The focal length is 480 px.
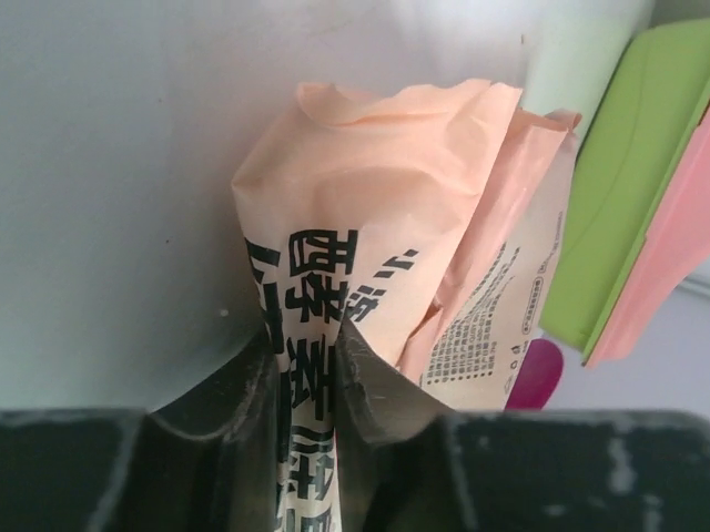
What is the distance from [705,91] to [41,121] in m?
0.511

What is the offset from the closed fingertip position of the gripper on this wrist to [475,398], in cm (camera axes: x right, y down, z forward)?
(7.4, 4.7, 9.1)

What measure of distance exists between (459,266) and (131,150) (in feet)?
0.420

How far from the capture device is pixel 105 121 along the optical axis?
8.0 centimetres

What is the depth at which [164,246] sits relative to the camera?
0.101 m

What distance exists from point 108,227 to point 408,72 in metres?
0.112

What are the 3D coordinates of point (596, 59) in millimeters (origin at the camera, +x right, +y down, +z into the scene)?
(185, -159, 384)

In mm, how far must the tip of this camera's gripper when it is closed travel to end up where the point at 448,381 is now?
101

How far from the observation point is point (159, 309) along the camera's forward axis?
10.5 centimetres

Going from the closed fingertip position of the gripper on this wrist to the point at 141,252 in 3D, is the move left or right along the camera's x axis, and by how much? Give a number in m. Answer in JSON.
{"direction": "left", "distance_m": 0.029}

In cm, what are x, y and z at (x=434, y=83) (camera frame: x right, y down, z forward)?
(2.8, -6.7, 17.7)

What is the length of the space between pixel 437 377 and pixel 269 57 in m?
0.158

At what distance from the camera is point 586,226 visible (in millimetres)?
470

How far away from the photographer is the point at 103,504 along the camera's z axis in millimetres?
29

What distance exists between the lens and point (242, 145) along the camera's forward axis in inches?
4.30

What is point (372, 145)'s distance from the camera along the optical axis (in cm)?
12.1

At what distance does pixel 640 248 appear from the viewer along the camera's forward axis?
1.430ft

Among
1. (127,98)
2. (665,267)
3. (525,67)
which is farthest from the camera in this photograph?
(665,267)

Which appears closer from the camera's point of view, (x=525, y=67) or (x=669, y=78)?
(x=525, y=67)

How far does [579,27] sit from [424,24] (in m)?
0.209

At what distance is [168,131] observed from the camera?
0.299 ft

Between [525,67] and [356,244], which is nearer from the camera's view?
[356,244]

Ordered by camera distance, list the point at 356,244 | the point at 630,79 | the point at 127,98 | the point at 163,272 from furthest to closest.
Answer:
the point at 630,79 > the point at 356,244 > the point at 163,272 > the point at 127,98

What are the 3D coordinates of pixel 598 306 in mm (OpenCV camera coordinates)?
(219, 37, 452)

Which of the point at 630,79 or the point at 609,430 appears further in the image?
the point at 630,79

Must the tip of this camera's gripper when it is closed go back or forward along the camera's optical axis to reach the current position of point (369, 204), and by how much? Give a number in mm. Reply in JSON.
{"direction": "back", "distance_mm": 25}
